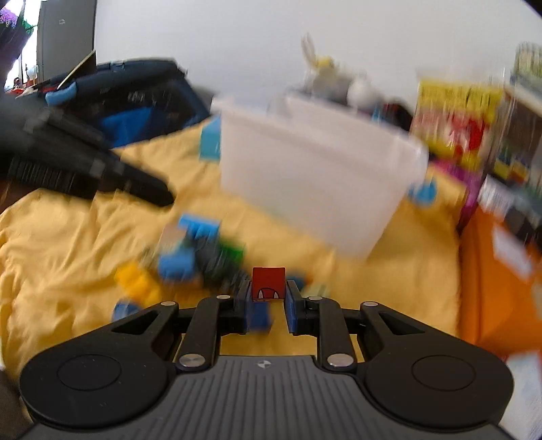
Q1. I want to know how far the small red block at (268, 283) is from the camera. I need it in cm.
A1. 14.3

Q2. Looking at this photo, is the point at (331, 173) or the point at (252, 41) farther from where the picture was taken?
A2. point at (252, 41)

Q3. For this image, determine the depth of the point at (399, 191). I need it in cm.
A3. 22.9

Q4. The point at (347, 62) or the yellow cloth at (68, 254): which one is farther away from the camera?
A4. point at (347, 62)

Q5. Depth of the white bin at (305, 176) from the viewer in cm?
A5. 28.4

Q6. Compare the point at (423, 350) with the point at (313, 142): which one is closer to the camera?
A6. point at (423, 350)

